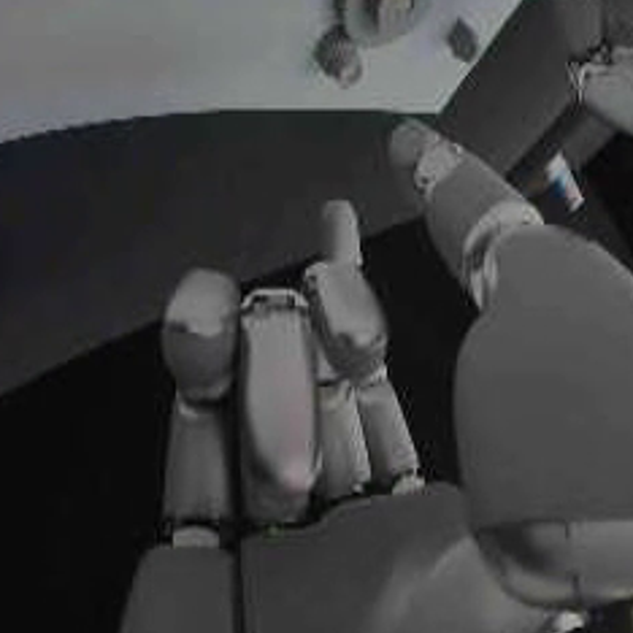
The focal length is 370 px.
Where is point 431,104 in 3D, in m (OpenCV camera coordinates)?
(0.094, -0.148, 0.280)

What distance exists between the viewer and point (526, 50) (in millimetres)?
283

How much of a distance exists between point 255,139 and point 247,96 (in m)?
0.04

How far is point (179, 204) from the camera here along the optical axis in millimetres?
215

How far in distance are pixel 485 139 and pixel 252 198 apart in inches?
13.77

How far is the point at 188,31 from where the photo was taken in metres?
0.13

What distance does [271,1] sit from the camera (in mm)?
136

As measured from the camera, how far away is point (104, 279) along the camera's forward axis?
0.732 ft

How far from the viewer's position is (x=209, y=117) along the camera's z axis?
175 mm

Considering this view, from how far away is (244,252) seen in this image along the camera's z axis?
315mm

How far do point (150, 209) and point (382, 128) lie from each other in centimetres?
18.3

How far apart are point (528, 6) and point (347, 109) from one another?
0.18 metres

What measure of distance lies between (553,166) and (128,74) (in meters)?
1.18

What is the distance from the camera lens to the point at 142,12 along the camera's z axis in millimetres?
111

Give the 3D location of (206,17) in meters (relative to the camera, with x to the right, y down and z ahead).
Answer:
(-0.050, -0.093, 0.127)

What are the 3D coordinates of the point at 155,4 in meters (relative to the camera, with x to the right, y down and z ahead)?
(-0.065, -0.087, 0.111)

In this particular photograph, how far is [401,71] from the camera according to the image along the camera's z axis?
0.734 ft
